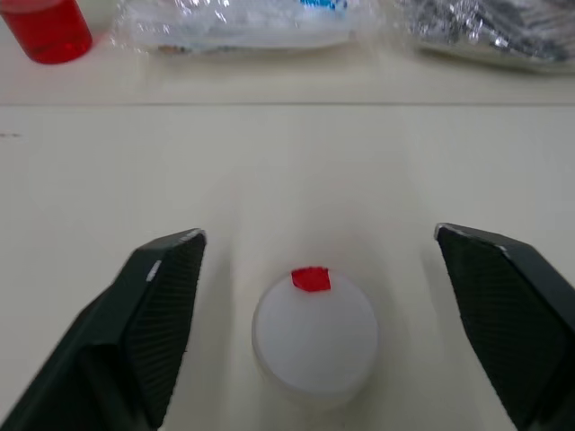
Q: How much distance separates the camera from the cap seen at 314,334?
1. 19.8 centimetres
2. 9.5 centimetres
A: 2
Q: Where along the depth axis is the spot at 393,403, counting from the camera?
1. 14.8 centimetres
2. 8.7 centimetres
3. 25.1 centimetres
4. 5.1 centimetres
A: 2
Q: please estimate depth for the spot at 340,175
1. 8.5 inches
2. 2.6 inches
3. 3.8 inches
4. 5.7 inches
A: 4
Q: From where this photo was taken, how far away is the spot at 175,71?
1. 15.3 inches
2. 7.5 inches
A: 2
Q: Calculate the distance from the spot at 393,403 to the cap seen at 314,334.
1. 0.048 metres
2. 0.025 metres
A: 2
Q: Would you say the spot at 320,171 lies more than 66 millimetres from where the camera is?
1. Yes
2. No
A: 1
